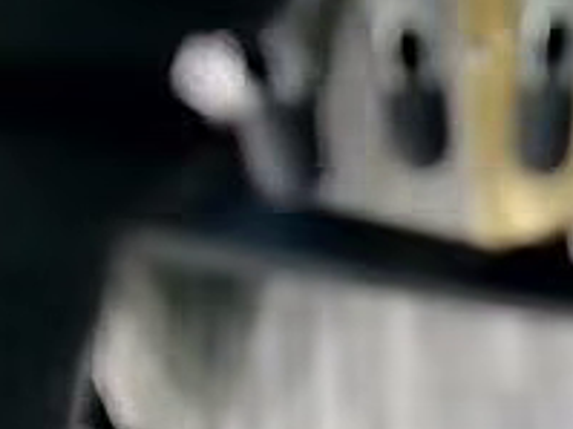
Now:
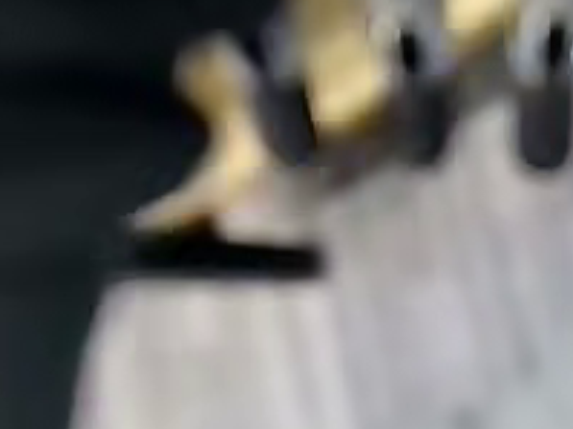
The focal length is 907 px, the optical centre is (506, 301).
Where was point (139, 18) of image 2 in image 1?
on the gripper
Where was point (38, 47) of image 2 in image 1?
on the gripper
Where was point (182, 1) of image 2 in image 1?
on the gripper
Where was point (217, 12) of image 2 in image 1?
on the gripper
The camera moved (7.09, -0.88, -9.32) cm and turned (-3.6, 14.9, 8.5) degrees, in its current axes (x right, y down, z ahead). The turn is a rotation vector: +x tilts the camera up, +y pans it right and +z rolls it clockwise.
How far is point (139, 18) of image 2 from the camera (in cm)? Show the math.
Match in image 1: it moves with the camera, so can't triangulate
Depth by eye ~ 6.8 cm
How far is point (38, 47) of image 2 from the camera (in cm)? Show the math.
Match in image 1: it moves with the camera, so can't triangulate
Depth by eye ~ 6.5 cm
